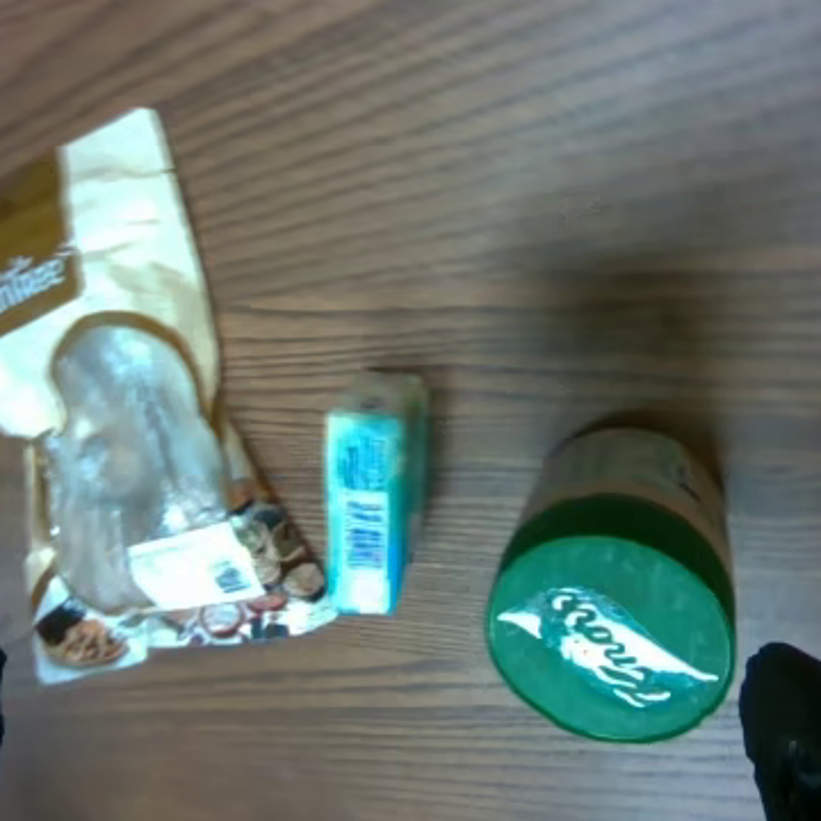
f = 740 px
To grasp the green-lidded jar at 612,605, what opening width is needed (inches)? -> Around 2.3 inches.
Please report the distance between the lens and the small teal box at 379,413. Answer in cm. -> Around 24.1 centimetres.
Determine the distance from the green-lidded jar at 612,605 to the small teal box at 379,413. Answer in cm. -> Around 9.4 centimetres.
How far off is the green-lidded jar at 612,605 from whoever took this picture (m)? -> Around 0.186 metres.
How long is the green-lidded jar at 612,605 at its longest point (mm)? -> Around 95 millimetres.
